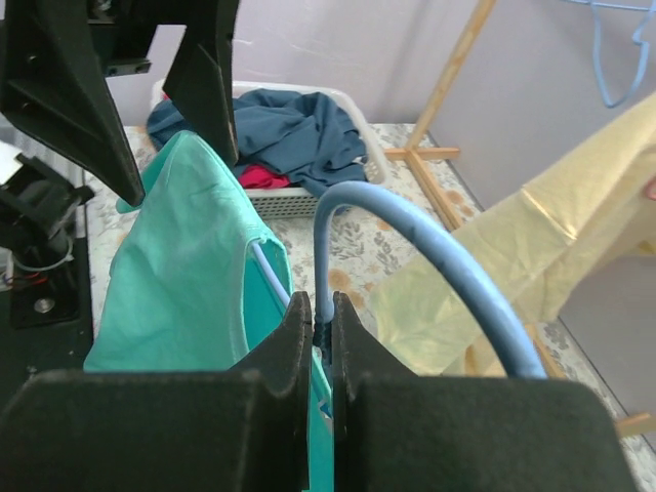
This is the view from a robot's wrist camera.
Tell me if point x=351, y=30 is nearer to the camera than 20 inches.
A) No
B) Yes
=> A
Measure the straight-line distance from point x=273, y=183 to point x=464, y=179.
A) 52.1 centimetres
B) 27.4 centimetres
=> A
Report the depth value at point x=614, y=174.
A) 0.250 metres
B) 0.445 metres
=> A
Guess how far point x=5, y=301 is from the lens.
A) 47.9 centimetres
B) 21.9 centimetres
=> A
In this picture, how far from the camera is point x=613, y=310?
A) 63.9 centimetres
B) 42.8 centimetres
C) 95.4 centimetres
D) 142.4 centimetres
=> A
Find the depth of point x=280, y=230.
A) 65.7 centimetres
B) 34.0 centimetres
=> A
